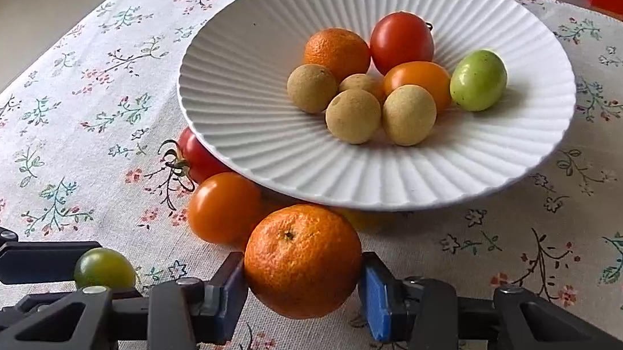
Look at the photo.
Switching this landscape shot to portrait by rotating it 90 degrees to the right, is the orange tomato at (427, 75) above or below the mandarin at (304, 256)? below
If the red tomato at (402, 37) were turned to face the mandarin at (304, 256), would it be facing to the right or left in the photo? left
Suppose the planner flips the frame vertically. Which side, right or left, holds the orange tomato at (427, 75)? right
